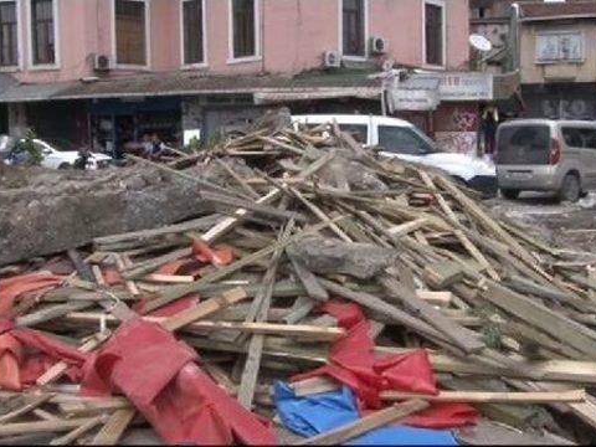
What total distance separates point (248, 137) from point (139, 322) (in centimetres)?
480

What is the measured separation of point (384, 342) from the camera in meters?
6.06

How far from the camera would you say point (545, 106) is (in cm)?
4395

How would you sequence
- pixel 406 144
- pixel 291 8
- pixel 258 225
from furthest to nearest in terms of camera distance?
1. pixel 291 8
2. pixel 406 144
3. pixel 258 225

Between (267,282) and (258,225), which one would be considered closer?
(267,282)

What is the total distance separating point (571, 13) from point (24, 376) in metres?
41.4

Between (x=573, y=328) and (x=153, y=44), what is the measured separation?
28.6 metres

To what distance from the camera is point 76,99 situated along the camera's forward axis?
31.4m

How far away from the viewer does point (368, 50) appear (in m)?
29.5

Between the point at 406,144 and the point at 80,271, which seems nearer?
the point at 80,271

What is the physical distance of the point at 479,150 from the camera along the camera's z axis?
28411 mm

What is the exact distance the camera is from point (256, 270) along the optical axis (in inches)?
267

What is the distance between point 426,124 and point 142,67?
10529mm

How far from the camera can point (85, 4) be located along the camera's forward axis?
104ft

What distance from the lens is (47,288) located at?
6.68 meters

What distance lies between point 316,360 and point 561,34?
132 ft

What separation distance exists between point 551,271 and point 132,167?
4115mm

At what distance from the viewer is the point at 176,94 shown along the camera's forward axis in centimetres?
2916

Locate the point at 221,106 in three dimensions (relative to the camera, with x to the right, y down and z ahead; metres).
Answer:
(-2.27, -3.49, 29.40)

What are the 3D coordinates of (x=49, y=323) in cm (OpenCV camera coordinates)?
(-160, 64, 635)

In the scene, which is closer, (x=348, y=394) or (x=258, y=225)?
(x=348, y=394)

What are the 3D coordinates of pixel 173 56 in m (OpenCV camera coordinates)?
(-4.17, -5.58, 33.05)

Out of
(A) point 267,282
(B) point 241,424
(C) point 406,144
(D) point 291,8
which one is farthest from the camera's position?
(D) point 291,8
